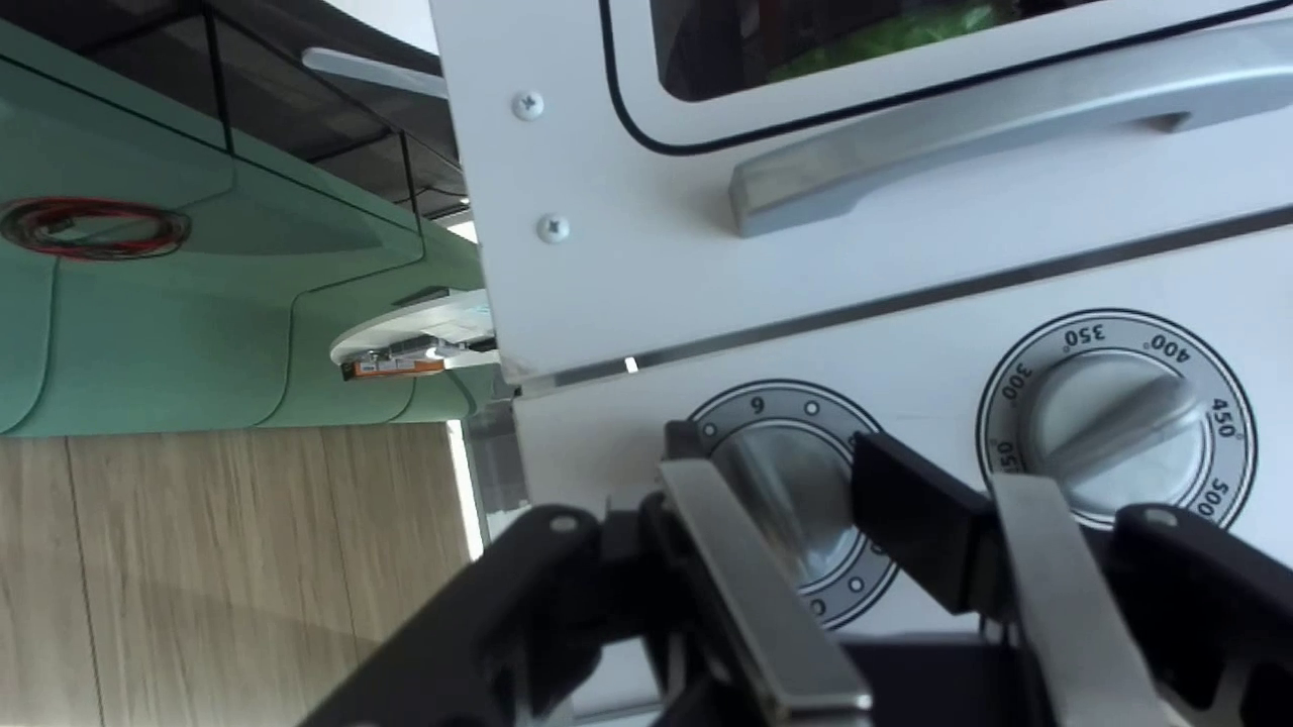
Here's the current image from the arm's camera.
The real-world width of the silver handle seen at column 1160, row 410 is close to 1.1 centimetres.
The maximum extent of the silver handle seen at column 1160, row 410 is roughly 3.9 centimetres.
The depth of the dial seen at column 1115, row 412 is 17.0 centimetres.
